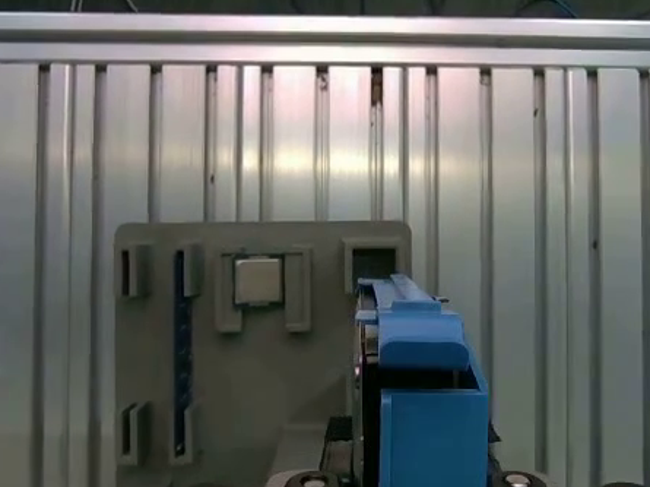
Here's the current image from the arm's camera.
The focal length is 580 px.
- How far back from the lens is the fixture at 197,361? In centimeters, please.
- 41.4 cm
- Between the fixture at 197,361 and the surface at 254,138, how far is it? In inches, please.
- 6.4 in
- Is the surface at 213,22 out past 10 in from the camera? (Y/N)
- Y
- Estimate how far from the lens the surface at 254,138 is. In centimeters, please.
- 42.1 cm
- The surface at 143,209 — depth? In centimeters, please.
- 42.4 cm
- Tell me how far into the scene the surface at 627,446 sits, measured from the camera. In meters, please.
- 0.411 m
